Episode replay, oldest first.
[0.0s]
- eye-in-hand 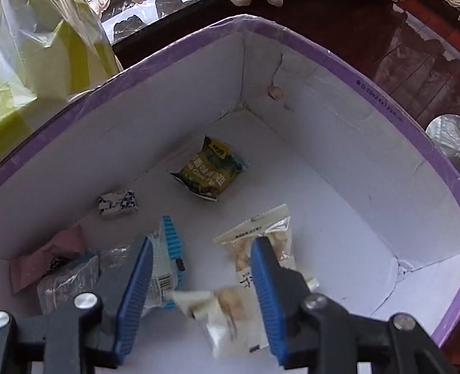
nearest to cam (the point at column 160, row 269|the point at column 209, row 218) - The point at column 160, row 269.
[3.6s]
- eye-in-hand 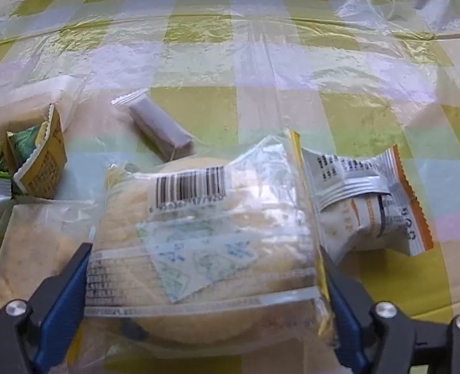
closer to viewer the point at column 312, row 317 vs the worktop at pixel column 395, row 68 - The point at column 312, row 317.
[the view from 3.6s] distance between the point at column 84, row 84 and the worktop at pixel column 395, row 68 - 24.9 cm.
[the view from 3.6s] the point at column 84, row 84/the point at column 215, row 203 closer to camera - The point at column 215, row 203.
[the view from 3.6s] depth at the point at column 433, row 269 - 12.9 cm.
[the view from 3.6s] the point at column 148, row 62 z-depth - 20.2 cm.
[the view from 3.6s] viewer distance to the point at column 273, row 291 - 7.8 cm.
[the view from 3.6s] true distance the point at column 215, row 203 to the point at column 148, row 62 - 15.7 cm.
